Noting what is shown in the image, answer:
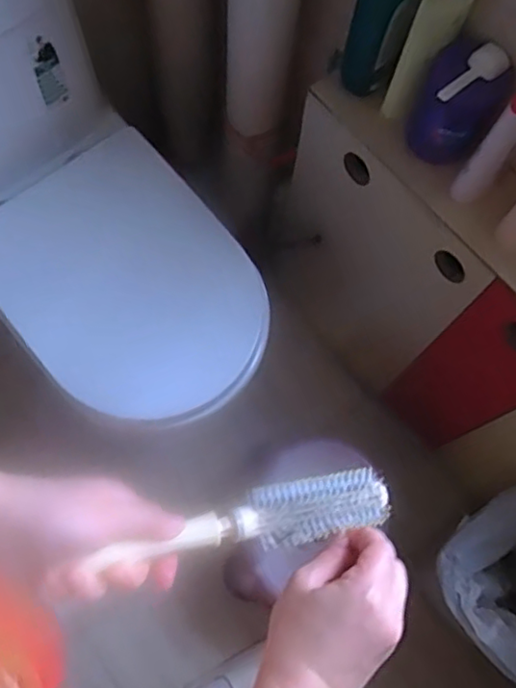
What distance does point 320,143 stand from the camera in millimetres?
892

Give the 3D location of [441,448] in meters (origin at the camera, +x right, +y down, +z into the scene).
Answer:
(0.349, 0.200, 1.196)

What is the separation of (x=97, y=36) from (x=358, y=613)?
1.153 meters

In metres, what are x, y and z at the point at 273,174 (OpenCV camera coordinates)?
(0.028, -0.304, 1.111)

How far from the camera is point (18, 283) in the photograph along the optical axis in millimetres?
936

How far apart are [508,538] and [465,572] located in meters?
0.094

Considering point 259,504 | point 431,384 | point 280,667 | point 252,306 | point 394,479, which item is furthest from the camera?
point 394,479

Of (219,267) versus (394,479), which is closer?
(219,267)

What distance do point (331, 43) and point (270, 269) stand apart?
16.07 inches

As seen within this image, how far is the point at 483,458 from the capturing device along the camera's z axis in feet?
3.732

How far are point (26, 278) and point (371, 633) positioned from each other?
774mm

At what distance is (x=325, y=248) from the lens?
1.060 m

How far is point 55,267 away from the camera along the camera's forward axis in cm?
94.4

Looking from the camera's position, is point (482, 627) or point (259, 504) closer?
point (259, 504)

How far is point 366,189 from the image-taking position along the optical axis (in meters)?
0.907

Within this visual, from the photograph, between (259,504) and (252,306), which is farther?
(252,306)

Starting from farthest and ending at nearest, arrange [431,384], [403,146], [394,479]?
[394,479] → [431,384] → [403,146]

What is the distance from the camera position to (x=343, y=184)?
92.8 cm

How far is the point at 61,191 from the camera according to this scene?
3.135ft

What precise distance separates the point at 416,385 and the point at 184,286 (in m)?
0.466

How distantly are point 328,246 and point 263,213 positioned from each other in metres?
0.160

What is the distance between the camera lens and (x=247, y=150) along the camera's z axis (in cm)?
111.0

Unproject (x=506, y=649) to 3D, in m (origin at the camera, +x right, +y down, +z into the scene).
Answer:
(0.352, 0.434, 0.892)
